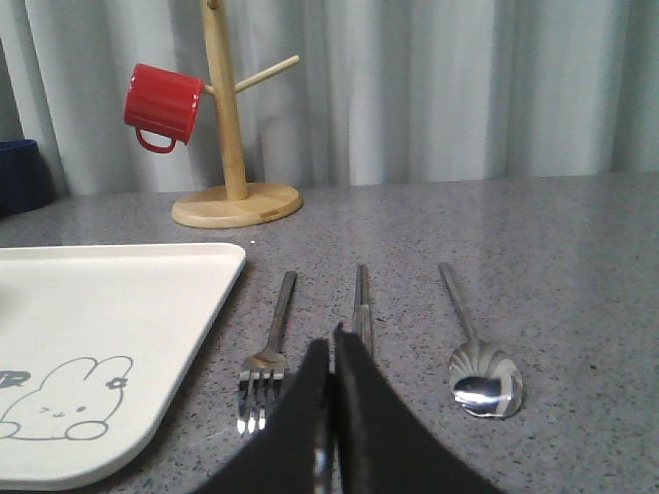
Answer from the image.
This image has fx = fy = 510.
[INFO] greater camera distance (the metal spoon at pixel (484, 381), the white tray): The white tray.
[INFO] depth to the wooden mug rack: 57.8 cm.
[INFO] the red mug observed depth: 50.8 cm.
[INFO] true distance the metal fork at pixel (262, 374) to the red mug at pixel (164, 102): 34.2 cm.
